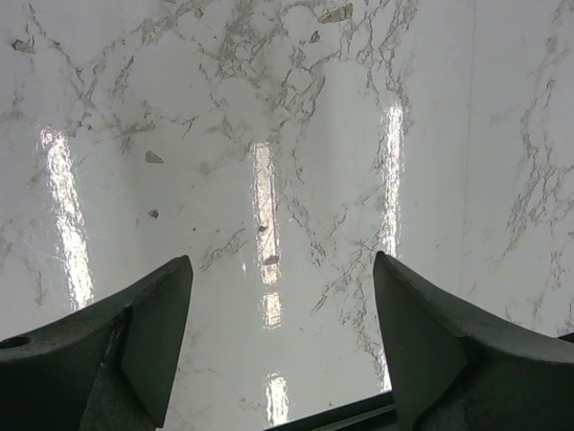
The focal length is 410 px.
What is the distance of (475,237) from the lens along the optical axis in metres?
0.347

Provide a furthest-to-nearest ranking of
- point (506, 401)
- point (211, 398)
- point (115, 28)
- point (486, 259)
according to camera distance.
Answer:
point (486, 259)
point (211, 398)
point (115, 28)
point (506, 401)

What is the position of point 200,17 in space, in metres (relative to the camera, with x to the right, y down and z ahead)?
(-0.050, -0.115, 0.235)

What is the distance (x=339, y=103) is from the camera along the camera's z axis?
277 millimetres

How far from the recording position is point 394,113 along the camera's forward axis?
0.962 ft

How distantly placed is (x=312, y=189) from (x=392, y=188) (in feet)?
0.216

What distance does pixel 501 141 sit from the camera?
0.333 m

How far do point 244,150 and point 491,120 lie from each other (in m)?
0.204

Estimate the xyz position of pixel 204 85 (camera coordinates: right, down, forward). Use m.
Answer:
(-0.049, -0.078, 0.244)

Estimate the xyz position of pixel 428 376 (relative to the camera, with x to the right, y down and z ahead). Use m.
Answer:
(0.032, 0.037, 0.093)

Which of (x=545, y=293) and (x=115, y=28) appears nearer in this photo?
(x=115, y=28)

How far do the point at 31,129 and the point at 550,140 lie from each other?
1.279 feet

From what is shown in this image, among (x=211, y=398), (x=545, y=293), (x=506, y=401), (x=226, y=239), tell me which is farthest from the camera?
(x=545, y=293)

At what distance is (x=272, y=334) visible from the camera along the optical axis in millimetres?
299

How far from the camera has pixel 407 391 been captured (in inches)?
4.31

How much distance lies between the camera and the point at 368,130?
0.289 m

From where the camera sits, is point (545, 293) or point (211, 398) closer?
point (211, 398)

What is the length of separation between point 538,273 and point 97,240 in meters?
0.381

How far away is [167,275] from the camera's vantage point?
0.397ft

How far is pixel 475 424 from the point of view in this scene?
71mm

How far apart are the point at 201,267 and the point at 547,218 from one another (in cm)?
31.4

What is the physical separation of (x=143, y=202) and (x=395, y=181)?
0.179m

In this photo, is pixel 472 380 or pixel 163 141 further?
pixel 163 141
